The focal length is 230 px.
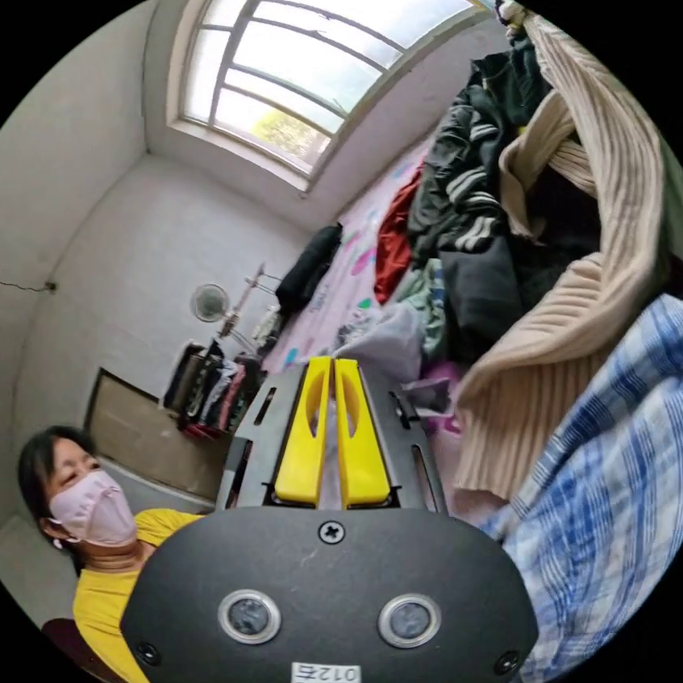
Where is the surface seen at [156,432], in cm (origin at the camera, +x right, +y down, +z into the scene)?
(-172.4, 82.5, 155.5)

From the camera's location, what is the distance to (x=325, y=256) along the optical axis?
1242 mm

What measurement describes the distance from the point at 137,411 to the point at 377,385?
2.42 meters

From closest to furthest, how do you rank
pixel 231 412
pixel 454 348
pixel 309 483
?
pixel 309 483 < pixel 454 348 < pixel 231 412

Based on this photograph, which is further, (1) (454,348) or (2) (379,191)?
(2) (379,191)

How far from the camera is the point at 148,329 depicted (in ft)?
5.25

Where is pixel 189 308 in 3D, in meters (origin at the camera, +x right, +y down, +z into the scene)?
(-1.398, -0.326, 1.791)

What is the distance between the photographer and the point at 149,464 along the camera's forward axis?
57.53 inches

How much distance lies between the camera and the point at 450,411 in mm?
263

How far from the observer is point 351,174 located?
1.61 m

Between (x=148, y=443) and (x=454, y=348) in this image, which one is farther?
(x=148, y=443)

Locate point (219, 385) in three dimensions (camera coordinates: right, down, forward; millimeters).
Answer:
(-609, 212, 1016)

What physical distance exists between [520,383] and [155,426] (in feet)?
8.07

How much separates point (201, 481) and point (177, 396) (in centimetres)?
146.0

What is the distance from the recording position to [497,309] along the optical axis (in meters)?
0.20

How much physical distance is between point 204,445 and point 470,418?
2.32m

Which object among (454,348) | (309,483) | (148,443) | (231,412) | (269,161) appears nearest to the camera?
(309,483)

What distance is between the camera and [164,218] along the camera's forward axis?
170.0 cm

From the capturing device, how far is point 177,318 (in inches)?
68.94

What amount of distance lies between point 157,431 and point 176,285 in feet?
4.58

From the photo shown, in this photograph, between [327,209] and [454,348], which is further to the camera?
[327,209]

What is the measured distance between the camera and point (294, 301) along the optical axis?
125.6 centimetres

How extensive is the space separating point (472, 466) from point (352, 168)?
2.06 metres
